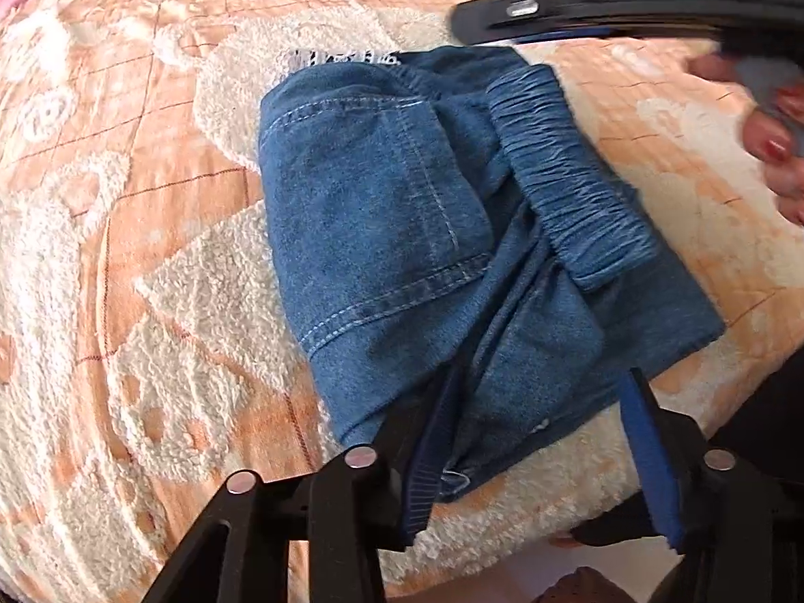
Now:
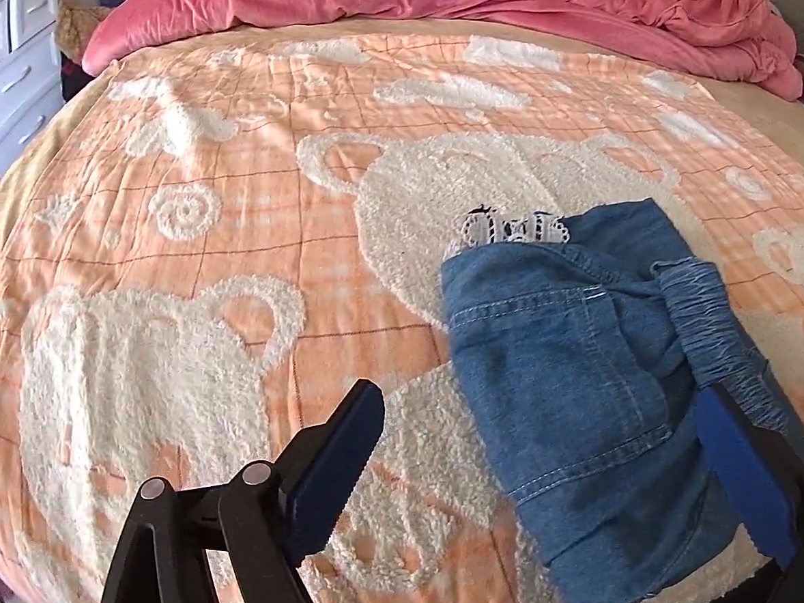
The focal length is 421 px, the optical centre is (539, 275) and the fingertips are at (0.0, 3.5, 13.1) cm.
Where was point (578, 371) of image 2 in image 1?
[382, 179]
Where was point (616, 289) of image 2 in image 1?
[442, 101]
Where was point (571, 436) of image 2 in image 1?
[364, 261]
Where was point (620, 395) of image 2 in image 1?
[429, 209]
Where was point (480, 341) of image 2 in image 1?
[277, 152]
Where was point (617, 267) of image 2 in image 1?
[449, 89]
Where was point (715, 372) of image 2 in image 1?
[545, 174]
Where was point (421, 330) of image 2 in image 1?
[234, 175]
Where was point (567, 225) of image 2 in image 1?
[402, 59]
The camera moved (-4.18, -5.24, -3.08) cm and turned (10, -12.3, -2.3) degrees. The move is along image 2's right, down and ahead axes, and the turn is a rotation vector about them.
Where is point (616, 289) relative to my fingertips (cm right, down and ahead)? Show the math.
Match in image 1: (442, 101)
Lens distortion: too large to triangulate
Depth by eye ≈ 22.1 cm
Right of the camera = (x - centre x) × depth / focal length = (616 - 539) × 22.1 / 421 = 4.0 cm
Down from the camera = (y - centre y) × depth / focal length = (289 - 275) × 22.1 / 421 = 0.7 cm
From the fingertips = (right, down, depth) - fingertips = (4.0, 0.7, 22.1) - (0.0, 3.5, 13.1) = (4.0, -2.8, 9.0) cm
Would closing now pinch that exact spot? no
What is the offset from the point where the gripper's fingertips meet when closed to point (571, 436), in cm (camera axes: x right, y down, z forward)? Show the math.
Match in image 1: (364, 261)
Lens distortion: too large to triangulate
Depth by eye ≈ 16.2 cm
Right of the camera ≈ 1.3 cm
Down from the camera ≈ 6.5 cm
From the fingertips = (right, down, depth) - fingertips = (1.3, 6.5, 16.2) - (0.0, 3.5, 13.1) = (1.3, 3.0, 3.1) cm
Would closing now pinch that exact spot? no
